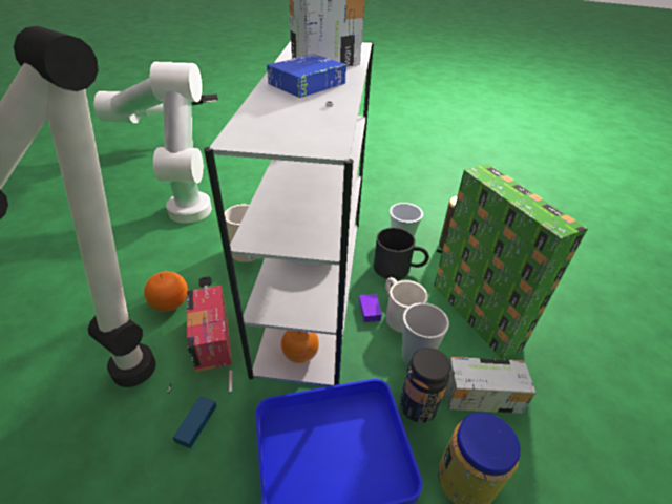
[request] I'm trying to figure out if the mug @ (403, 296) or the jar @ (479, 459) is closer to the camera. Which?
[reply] The jar is nearer.
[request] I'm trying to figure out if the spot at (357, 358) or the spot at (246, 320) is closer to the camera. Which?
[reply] The spot at (246, 320) is nearer.
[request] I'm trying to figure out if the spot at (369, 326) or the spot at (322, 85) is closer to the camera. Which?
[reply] The spot at (322, 85) is nearer.
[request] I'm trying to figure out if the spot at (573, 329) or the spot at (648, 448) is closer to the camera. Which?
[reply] The spot at (648, 448) is nearer.
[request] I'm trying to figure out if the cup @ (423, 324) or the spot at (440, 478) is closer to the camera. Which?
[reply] The spot at (440, 478) is nearer.
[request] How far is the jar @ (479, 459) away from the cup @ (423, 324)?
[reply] Around 28.1 centimetres.
